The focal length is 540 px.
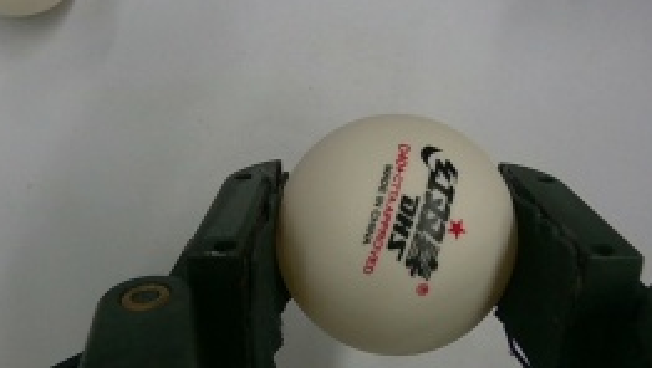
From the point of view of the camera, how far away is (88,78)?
0.164m

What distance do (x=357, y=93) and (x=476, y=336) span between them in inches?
3.24

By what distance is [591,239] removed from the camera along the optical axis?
0.066 m

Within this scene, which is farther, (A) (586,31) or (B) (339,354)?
(A) (586,31)

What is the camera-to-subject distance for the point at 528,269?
76 millimetres

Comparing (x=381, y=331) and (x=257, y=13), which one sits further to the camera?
(x=257, y=13)

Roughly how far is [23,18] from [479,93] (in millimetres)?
144

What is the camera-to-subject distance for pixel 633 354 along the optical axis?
0.062 m

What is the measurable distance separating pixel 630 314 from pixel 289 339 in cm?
10.6

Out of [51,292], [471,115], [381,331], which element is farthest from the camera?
[471,115]

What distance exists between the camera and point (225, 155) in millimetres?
163

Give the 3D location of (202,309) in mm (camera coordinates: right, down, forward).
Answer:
(-16, 16, 70)

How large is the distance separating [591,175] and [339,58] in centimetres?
8.9

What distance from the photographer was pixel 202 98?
165 millimetres

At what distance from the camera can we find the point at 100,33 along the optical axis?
0.547ft

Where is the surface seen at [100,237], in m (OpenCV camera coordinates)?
(-0.064, 0.015, 0.155)

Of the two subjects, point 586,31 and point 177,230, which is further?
point 586,31

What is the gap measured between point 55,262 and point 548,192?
132 mm

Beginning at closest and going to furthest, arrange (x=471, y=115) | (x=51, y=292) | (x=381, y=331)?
(x=381, y=331)
(x=51, y=292)
(x=471, y=115)

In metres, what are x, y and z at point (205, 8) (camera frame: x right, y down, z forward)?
(-0.038, -0.056, 0.171)

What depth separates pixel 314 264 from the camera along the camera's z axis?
68 millimetres

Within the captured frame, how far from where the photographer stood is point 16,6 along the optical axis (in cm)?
14.9

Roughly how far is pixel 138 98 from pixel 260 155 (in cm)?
4.1
